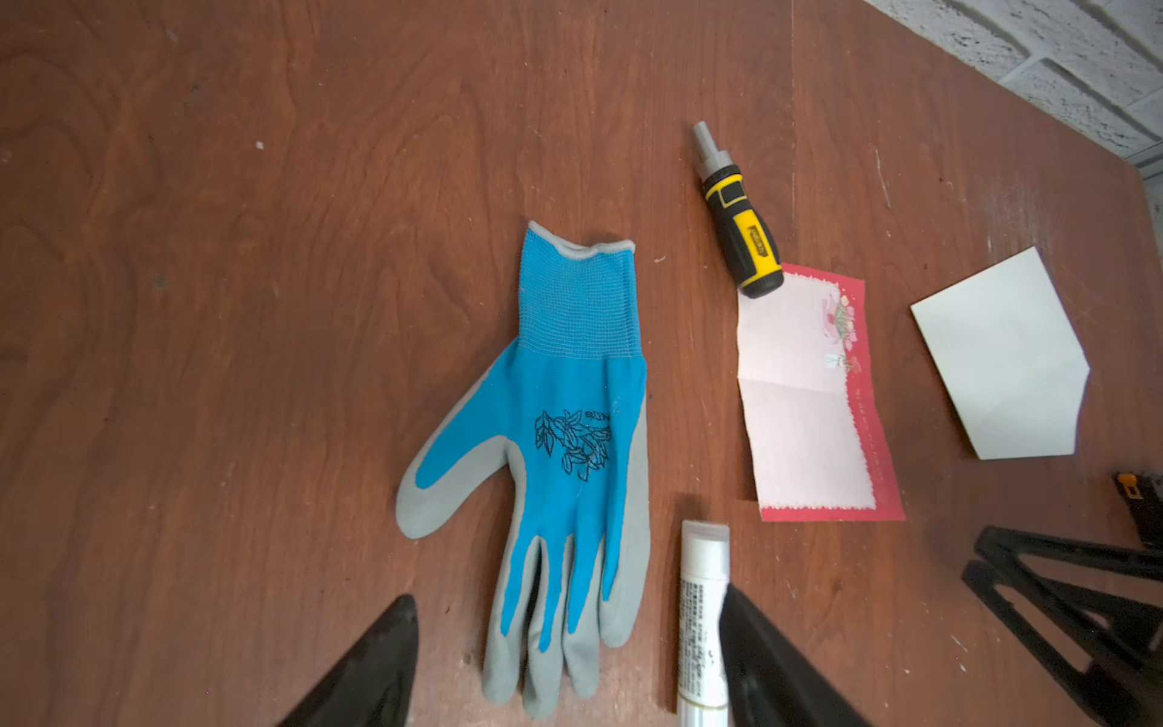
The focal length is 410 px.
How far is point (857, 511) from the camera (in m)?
0.284
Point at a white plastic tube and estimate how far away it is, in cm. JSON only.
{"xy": [704, 581], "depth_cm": 21.5}
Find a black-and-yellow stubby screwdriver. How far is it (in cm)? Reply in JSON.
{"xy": [745, 235], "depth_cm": 26.1}
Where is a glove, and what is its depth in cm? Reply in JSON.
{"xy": [551, 415], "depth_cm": 21.2}
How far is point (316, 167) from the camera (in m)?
0.208
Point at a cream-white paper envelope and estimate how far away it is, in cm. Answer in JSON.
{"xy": [995, 324], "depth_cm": 37.2}
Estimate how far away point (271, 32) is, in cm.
21.3
